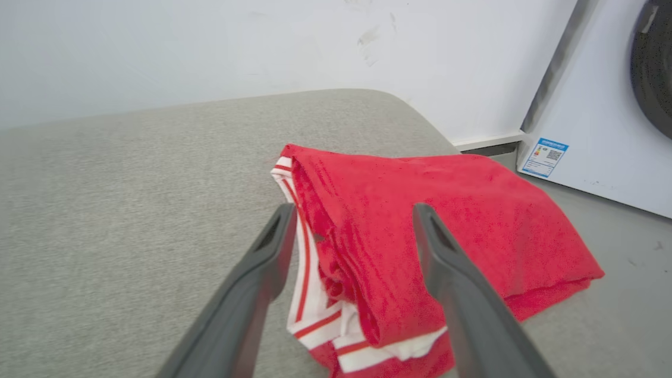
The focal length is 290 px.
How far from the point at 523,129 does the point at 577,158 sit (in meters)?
0.191

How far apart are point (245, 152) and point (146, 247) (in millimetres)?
124

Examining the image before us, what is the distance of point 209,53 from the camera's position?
20.63 inches

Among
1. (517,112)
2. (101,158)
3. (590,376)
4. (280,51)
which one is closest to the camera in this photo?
(590,376)

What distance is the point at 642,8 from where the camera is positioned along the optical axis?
48.7 centimetres

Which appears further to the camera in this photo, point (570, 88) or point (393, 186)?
point (570, 88)

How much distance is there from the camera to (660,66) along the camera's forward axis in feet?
1.627

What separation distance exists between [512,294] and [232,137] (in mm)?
289

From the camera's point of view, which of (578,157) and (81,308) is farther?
(578,157)

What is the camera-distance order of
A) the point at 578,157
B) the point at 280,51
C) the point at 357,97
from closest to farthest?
the point at 357,97 → the point at 280,51 → the point at 578,157

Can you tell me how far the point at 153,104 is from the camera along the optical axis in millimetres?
552

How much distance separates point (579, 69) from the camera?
591 mm

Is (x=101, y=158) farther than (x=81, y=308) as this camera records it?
Yes

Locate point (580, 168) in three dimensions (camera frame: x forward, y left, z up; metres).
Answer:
(0.705, -0.631, 0.053)

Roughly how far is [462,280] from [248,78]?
22.98 inches

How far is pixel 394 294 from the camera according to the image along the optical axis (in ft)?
0.496

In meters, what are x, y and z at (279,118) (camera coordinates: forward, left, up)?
(0.352, 0.068, 0.085)

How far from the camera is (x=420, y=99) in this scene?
0.698m

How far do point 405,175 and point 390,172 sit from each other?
1.2 centimetres

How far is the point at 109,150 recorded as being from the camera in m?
0.292

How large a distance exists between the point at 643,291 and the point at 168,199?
2.846ft

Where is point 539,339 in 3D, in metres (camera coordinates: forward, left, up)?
(0.171, -0.128, -0.095)

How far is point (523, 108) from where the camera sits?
80.4 centimetres
